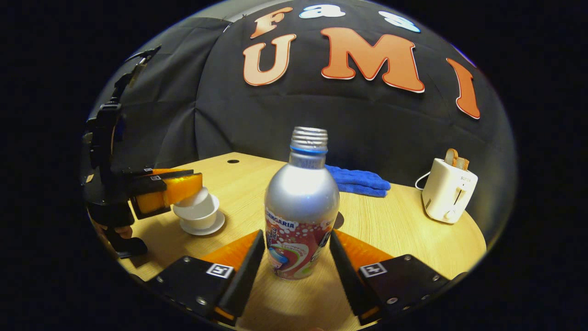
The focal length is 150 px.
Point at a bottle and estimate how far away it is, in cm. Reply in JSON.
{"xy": [303, 191], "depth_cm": 9.5}
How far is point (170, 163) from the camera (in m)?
0.64
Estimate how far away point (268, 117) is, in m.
0.56
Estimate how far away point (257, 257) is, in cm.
10.7
